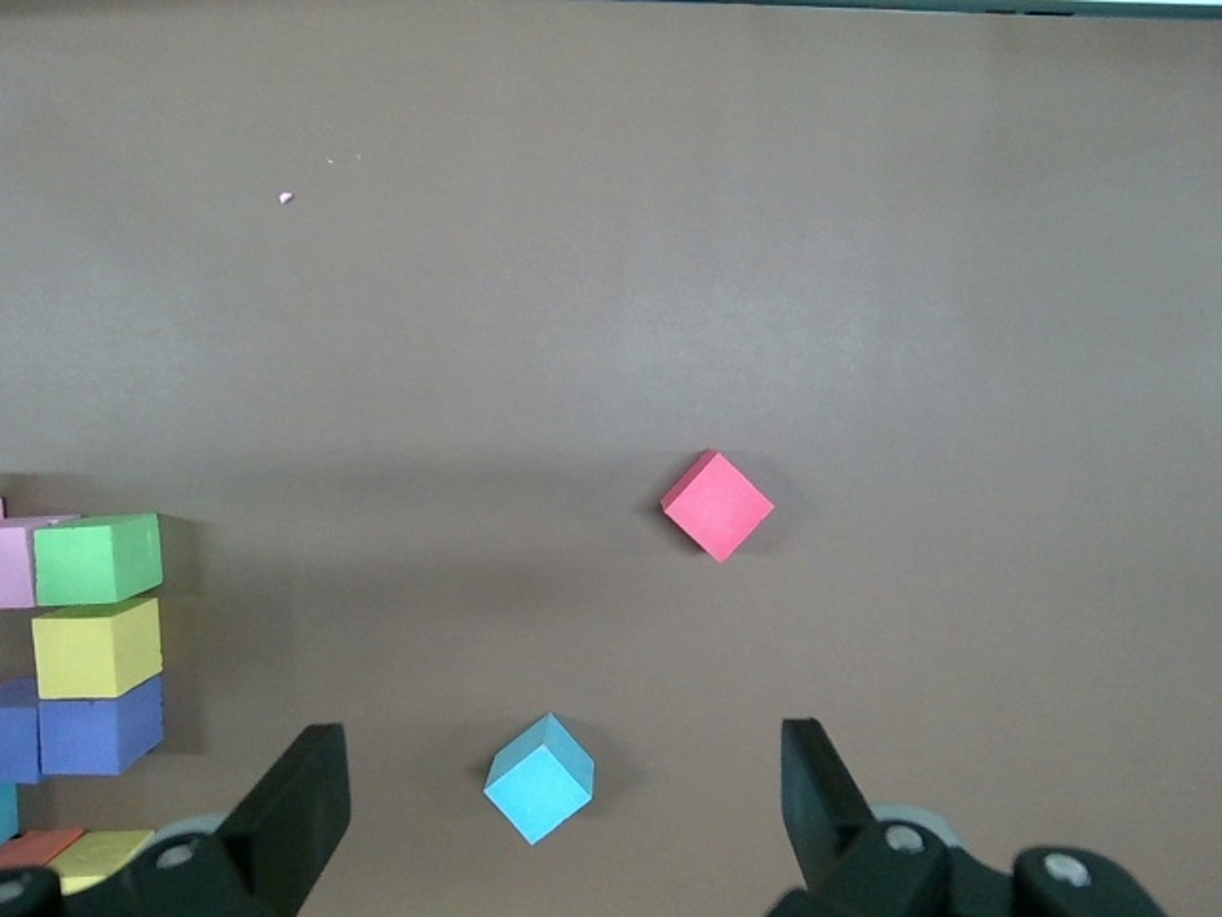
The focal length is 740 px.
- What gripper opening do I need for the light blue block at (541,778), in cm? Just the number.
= 7.9
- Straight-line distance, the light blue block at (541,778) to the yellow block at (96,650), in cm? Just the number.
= 34.9
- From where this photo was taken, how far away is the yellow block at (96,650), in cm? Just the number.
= 55.1
